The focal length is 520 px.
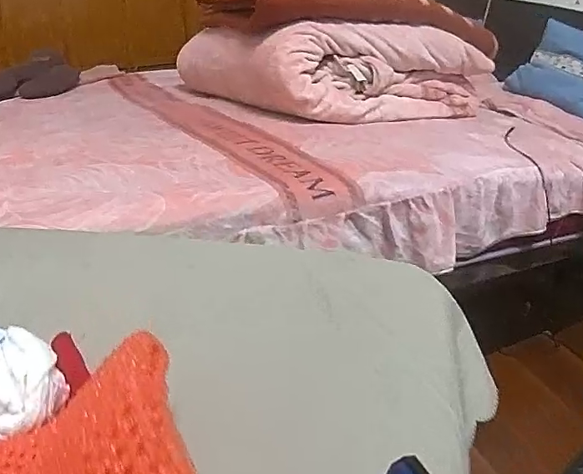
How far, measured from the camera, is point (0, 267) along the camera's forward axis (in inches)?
15.45

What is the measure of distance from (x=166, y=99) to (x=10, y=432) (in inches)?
50.21

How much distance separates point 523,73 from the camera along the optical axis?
61.08 inches

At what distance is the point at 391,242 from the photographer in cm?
86.2

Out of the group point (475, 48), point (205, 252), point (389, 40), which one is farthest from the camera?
point (475, 48)

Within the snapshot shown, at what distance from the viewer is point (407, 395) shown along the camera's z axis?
285 millimetres

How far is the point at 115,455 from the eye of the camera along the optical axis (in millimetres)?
141

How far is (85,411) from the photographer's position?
17.0 cm

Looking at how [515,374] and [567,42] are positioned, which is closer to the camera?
[515,374]

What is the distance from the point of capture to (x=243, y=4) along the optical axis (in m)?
1.059

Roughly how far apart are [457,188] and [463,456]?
71.7 cm

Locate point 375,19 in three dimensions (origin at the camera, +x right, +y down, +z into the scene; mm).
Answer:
(213, -504, 1109)

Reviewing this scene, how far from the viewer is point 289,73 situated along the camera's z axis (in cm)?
103.2

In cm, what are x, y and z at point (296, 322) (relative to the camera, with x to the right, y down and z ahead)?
(0.4, 5.6, 33.8)

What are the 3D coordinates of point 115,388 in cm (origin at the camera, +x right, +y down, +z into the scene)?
(-6.0, 5.2, 16.4)

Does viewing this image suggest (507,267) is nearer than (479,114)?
Yes

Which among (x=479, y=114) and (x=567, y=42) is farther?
(x=567, y=42)

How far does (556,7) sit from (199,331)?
1915mm

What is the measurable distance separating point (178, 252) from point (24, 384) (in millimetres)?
217

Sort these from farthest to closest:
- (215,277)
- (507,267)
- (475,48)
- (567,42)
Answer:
1. (567,42)
2. (475,48)
3. (507,267)
4. (215,277)

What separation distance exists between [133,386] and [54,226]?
0.526 m

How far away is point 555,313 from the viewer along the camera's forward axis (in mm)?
1202

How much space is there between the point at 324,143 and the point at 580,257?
2.361 feet
